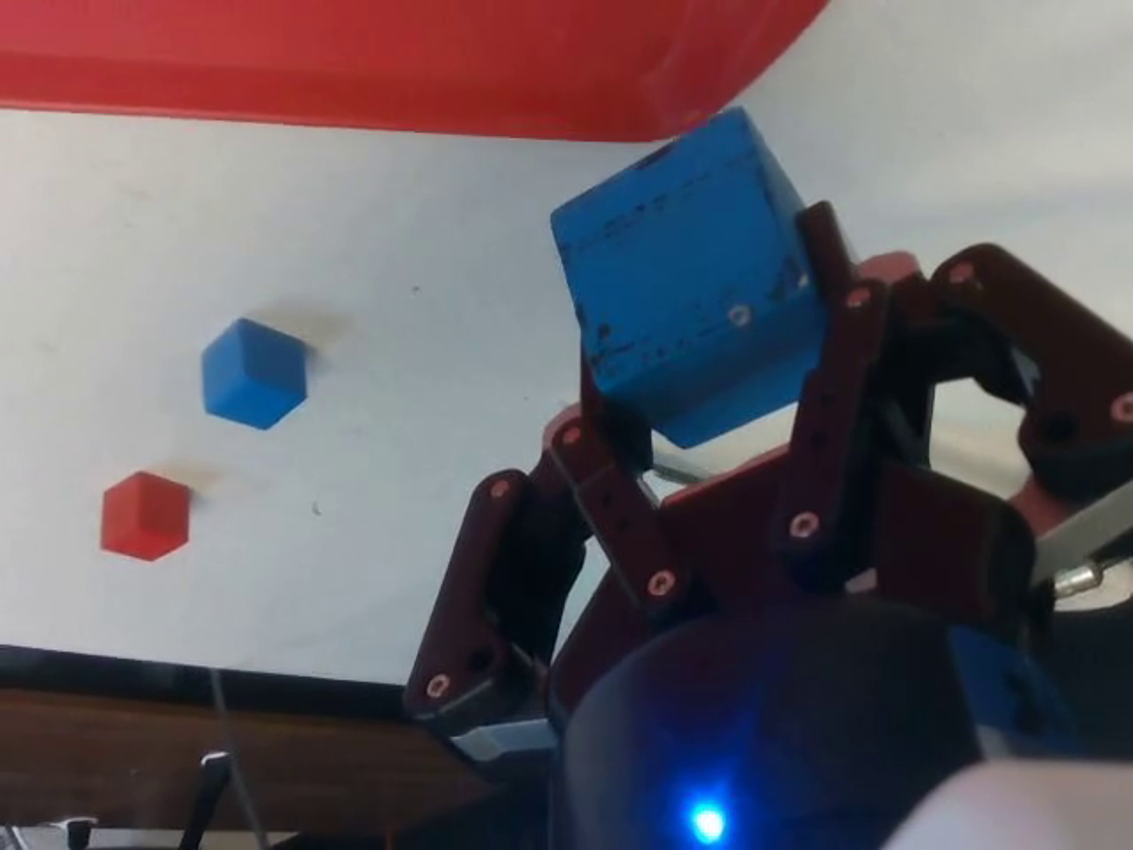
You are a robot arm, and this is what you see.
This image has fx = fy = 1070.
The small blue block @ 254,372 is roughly 46 mm across.
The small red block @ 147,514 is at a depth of 500 mm.
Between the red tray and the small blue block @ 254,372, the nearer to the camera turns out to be the red tray.
